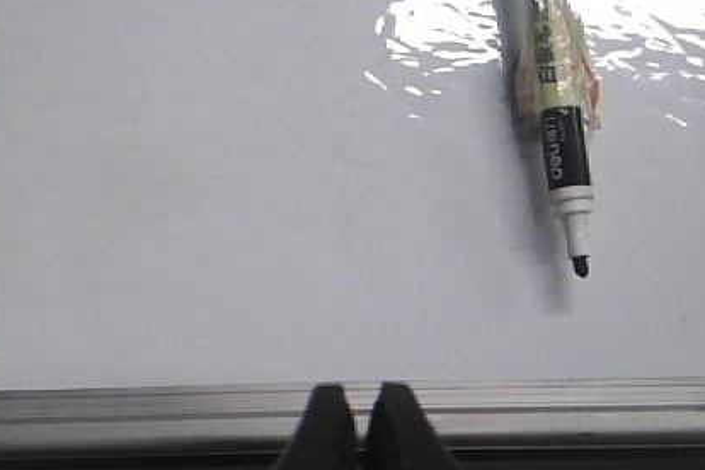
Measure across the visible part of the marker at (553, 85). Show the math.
Actual span ≈ 2.8 cm
Opposite edges: (516, 85), (596, 85)
Span in pixels = 596 - 516 = 80 px
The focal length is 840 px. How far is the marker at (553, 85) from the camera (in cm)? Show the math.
Distance = focal length * actual span / span in pixels = 840 * 2.8 / 80 = 29.4 cm
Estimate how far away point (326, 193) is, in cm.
29.9
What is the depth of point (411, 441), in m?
0.095
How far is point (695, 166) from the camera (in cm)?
30.5
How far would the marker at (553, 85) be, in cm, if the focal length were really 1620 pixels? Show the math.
Distance = focal length * actual span / span in pixels = 1620 * 2.8 / 80 = 56.7 cm
